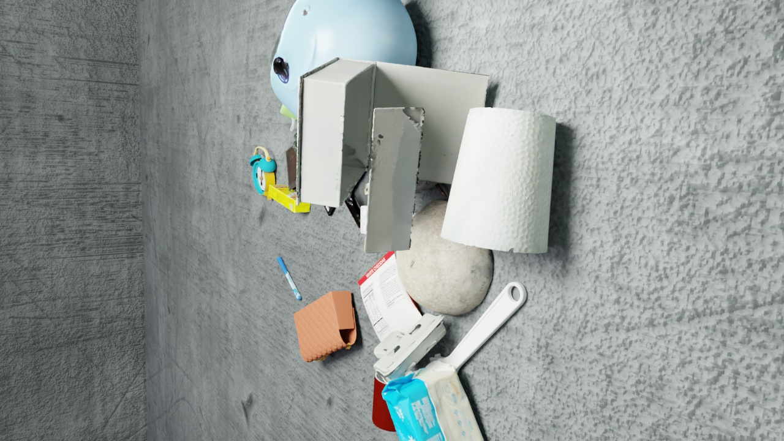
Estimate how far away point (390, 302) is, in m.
0.965
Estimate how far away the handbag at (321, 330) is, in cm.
115.2
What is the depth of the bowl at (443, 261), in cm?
84.4
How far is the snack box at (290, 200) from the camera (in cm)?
129.9
